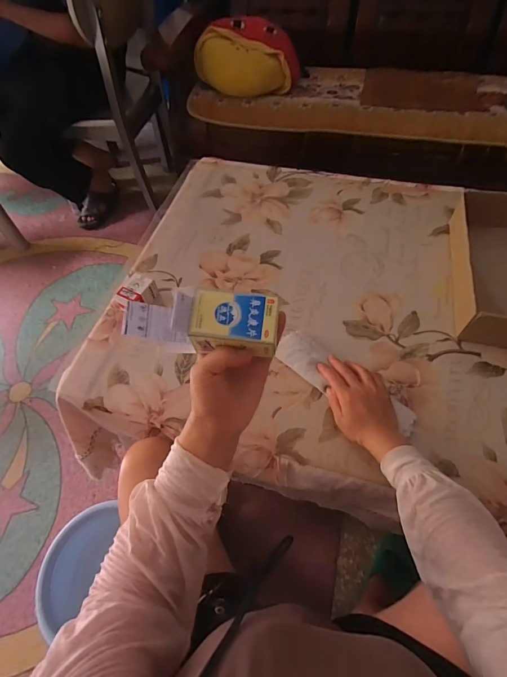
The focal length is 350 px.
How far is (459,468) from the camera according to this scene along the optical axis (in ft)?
1.711

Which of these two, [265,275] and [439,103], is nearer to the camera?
[265,275]

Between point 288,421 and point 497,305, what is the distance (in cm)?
45.5

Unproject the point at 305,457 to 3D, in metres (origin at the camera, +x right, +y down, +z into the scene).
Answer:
(0.080, 0.183, 0.537)

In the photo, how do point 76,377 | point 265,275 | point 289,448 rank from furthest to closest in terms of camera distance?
point 265,275, point 76,377, point 289,448

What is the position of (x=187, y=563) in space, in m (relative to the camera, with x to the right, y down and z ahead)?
(-0.065, 0.223, 0.347)

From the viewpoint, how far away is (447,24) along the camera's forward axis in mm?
1321

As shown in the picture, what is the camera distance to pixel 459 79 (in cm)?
136.8

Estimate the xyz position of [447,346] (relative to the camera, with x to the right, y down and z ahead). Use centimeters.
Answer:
(34.5, 1.4, 62.1)

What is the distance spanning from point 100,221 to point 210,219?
37.34 inches

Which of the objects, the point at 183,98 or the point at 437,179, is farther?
the point at 183,98

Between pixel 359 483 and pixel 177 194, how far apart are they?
775 mm

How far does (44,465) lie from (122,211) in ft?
3.735

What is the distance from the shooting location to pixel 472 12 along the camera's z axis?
1.304 meters

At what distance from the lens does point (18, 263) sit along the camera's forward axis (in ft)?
4.776

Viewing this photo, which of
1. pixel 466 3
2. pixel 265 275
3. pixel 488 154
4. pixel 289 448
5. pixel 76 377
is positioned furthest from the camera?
pixel 466 3

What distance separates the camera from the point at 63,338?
1.255 metres

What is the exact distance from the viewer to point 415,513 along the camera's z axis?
0.403 metres

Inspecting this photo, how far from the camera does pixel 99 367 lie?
2.089ft

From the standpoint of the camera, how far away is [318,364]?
59.6cm

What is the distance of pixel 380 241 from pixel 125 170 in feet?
4.904

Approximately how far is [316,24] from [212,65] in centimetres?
50.1

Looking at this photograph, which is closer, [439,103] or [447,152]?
[447,152]
